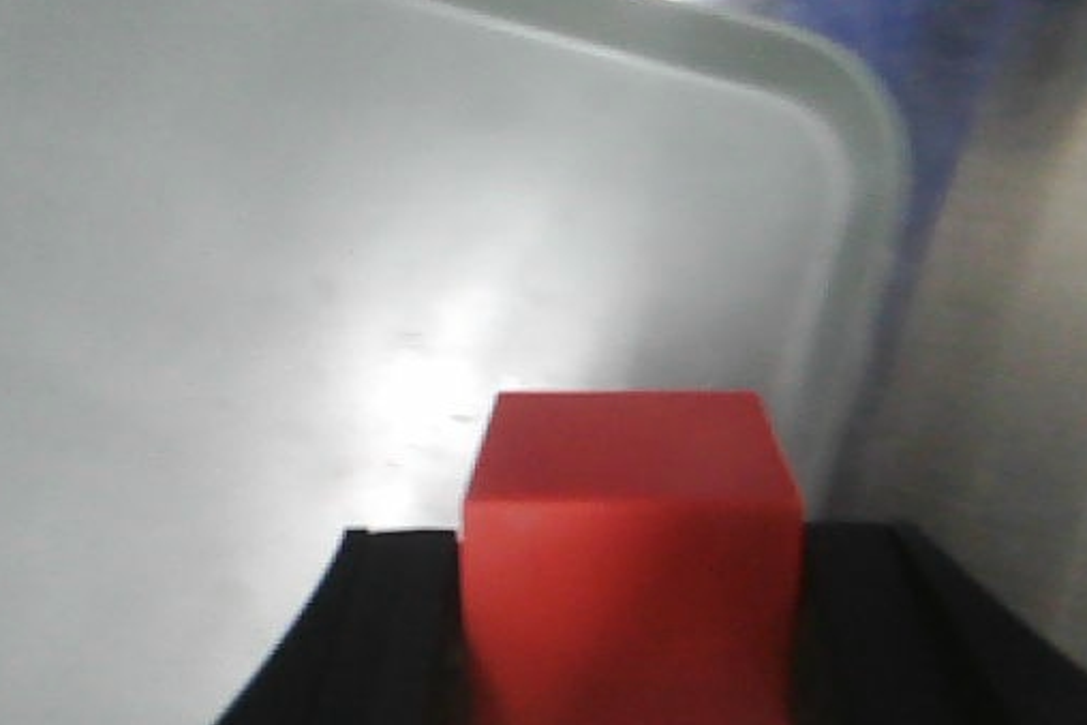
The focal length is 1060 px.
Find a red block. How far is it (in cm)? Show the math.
Pixel: (634, 540)
Edges: (463, 592), (797, 592)
Apparent size = 797 - 463 = 334 px
Actual size: about 3.3 cm
Depth = focal length * actual size / apparent size = 1060 * 3.3 / 334 = 10.5 cm
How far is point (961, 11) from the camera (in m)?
0.243
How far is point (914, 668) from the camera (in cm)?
9.3
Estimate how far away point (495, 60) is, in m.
0.237
